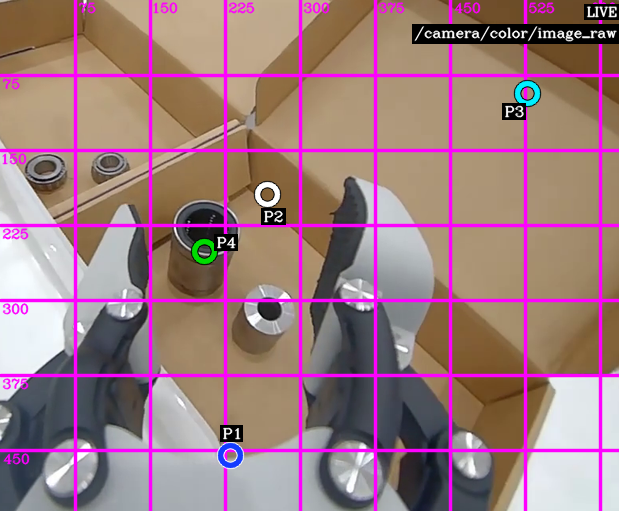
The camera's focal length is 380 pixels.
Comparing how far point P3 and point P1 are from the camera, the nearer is point P1.
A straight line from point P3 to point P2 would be 9in long.
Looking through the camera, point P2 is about 15in away.
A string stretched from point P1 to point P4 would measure 6in.
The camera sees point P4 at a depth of 10in.
